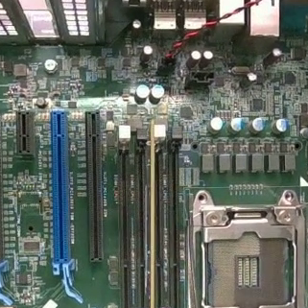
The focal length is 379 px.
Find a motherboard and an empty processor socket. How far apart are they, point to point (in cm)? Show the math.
Motherboard: pixel (34, 218), depth ≈ 23.3 cm
Empty processor socket: pixel (248, 265), depth ≈ 23.8 cm
Difference across the image ≈ 13.7 cm
Depth difference = 23.8 - 23.3 = 0.5 cm
Straight-line distance = √(difference across the image² + depth difference²) = √(13.7² + 0.5²) = 13.7 cm
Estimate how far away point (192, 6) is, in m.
0.22
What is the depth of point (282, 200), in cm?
24.0
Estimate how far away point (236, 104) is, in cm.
23.8
